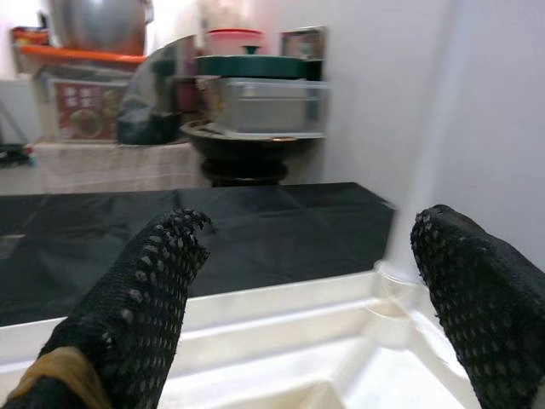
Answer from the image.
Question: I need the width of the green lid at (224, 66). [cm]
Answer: 5.4

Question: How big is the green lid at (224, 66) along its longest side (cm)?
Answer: 30.2

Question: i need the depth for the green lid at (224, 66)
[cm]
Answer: 88.2

